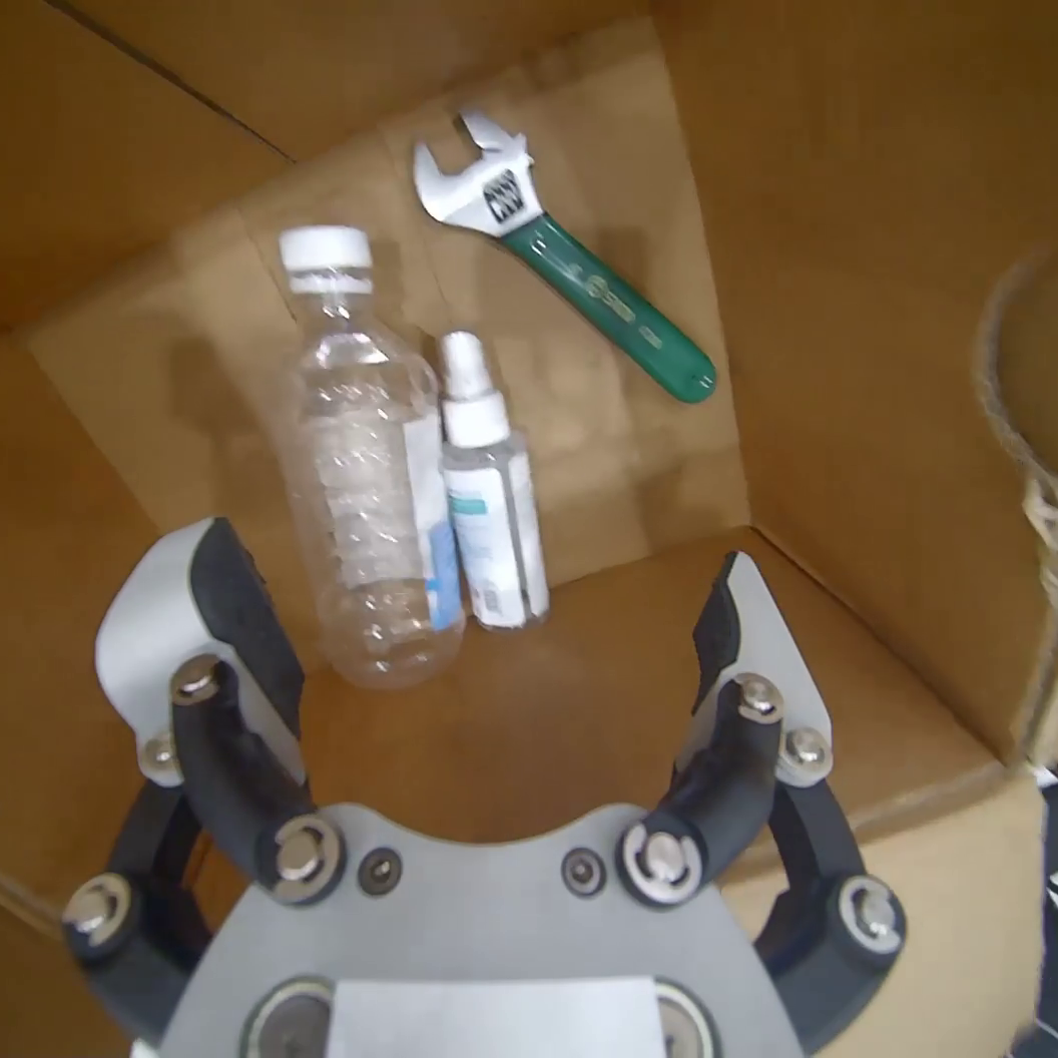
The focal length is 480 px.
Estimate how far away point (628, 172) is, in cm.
18.1
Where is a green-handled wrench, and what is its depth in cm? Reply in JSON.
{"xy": [493, 199], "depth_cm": 17.6}
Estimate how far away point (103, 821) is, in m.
0.174
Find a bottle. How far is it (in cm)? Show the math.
Pixel: (360, 450)
Opposite edges: (336, 226), (389, 687)
Span in the image = sqrt((389 - 336)^2 + (687 - 226)^2) = 464 px
Physical span ≈ 19.3 cm
Depth = focal length * physical span / span in the image = 480 * 19.3 / 464 = 20.0 cm
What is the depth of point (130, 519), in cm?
23.7
